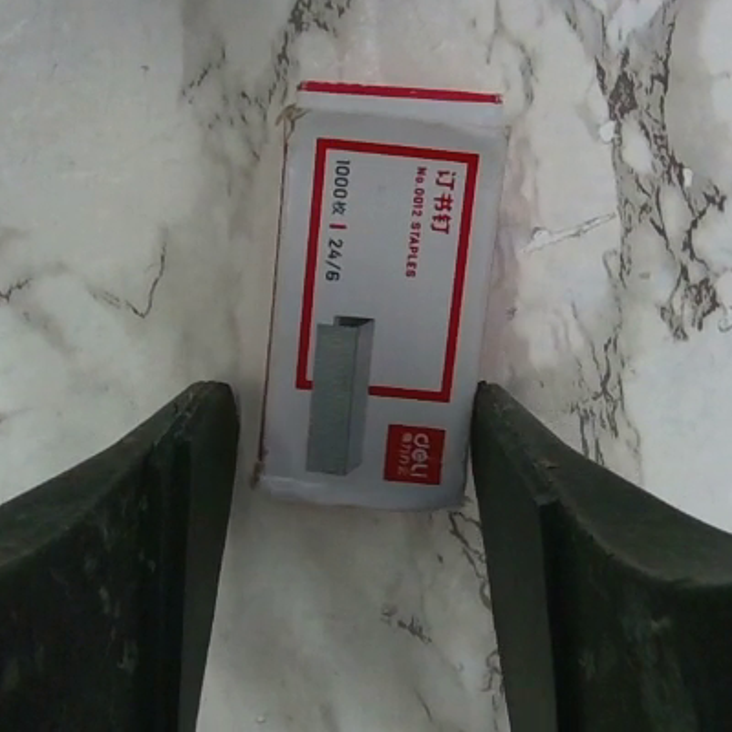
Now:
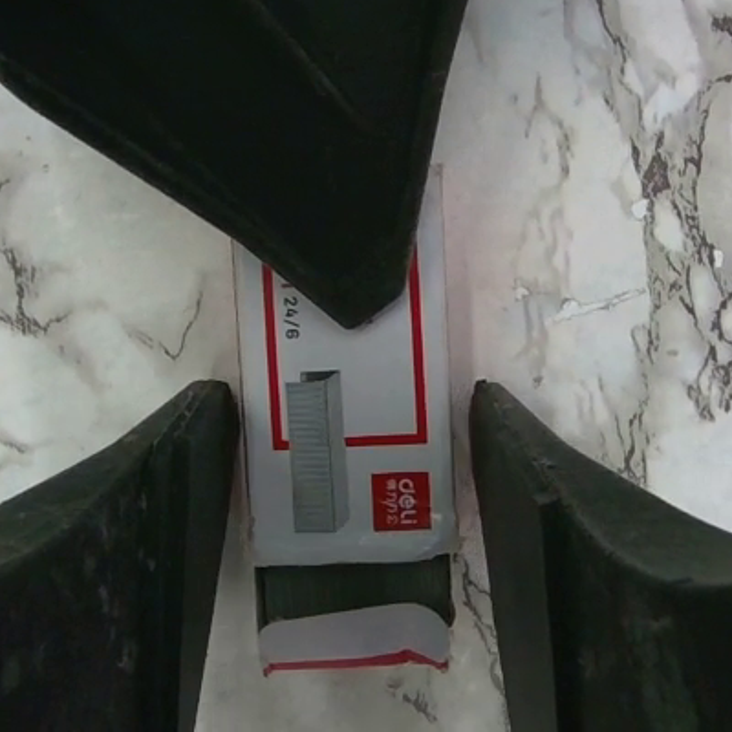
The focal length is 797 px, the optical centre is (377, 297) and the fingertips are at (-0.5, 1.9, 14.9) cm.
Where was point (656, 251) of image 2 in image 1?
[625, 174]
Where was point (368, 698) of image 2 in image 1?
[364, 628]
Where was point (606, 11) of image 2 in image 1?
out of view
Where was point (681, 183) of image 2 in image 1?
[649, 102]
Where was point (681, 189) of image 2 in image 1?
[649, 108]
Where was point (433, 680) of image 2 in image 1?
[426, 605]
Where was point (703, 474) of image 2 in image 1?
[679, 393]
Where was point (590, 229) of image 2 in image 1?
[557, 156]
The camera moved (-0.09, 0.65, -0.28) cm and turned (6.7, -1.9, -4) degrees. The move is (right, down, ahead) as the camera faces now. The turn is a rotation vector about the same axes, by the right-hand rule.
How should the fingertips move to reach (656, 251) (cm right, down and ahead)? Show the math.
In image 1: (625, 174)
Lens distortion: small
With the camera's turn undone = (625, 174) rotated by (-6.7, 1.9, 4) degrees = (656, 286)
Parallax in y = 286 - 251 = 35 px
Pixels from centre = 286 - 297 = -11 px
Depth = (focal length * move down - pixels from centre * move ahead) / parallax = (797 * 0.65 - (-11) * (-0.28)) / 35 = (518.05 - 3.08) / 35 = 514.97 / 35 = 14.7 cm
Right of the camera = (x - centre x) * depth / focal length = (656 - 377) * 14.7 / 797 = 5.1 cm
Down from the camera = (y - centre y) * depth / focal length = (251 - 297) * 14.7 / 797 = -0.8 cm
From the fingertips = (right, down, depth) - fingertips = (5.1, -0.8, 14.7) - (-0.5, 1.9, 14.9) = (5.6, -2.7, -0.2) cm
If I closed now, would that point be between the fingertips? no
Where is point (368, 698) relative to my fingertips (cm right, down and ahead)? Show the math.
In image 1: (364, 628)
Lens distortion: small
With the camera's turn undone = (364, 628) rotated by (-6.7, 1.9, 4) degrees = (363, 742)
Parallax in y = 742 - 698 = 44 px
Pixels from centre = 742 - 297 = 445 px
Depth = (focal length * move down - pixels from centre * move ahead) / parallax = (797 * 0.65 - 445 * (-0.28)) / 44 = (518.05 - (-124.6)) / 44 = 642.65 / 44 = 14.6 cm
Right of the camera = (x - centre x) * depth / focal length = (368 - 377) * 14.6 / 797 = -0.2 cm
Down from the camera = (y - centre y) * depth / focal length = (698 - 297) * 14.6 / 797 = 7.3 cm
From the fingertips = (right, down, depth) - fingertips = (-0.2, 7.3, 14.6) - (-0.5, 1.9, 14.9) = (0.3, 5.4, -0.3) cm
If I closed now, would that point be between the fingertips? no
